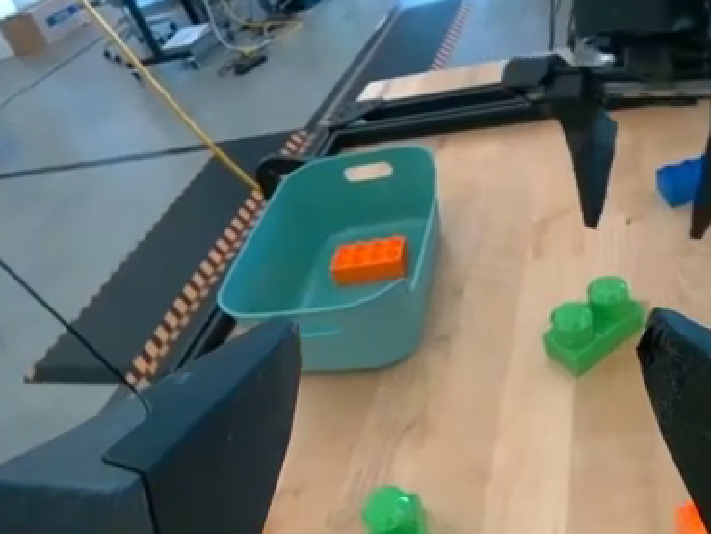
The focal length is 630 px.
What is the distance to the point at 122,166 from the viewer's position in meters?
3.48

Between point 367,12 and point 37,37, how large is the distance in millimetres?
3463

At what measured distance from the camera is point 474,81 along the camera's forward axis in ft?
2.54

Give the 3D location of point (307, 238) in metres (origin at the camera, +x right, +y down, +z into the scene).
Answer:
(-0.044, -0.027, 0.588)

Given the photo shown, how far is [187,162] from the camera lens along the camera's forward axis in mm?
3207

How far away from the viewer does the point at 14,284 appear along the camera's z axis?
284.9cm

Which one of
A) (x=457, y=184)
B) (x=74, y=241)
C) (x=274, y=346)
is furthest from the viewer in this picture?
(x=74, y=241)

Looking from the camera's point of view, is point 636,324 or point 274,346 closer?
point 274,346

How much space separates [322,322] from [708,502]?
1.152ft

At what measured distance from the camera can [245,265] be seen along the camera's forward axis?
1.673 ft

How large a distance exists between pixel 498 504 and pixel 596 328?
0.13 metres

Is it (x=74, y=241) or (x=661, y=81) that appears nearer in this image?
(x=661, y=81)

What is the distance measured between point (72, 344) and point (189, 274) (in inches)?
18.21

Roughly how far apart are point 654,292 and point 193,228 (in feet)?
7.80

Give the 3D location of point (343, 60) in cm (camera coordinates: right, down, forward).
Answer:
(-6.4, -121.5, 365.1)

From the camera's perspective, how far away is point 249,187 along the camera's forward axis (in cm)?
275.6

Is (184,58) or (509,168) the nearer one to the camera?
(509,168)

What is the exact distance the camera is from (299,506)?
404mm

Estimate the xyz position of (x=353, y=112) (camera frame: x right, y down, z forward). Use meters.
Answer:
(-0.001, -0.201, 0.809)

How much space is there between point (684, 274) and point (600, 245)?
72 mm

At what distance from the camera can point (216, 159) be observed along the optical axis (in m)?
3.14

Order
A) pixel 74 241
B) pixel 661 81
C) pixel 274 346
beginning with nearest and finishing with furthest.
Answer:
pixel 274 346 → pixel 661 81 → pixel 74 241

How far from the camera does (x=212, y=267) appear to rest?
2.34 metres
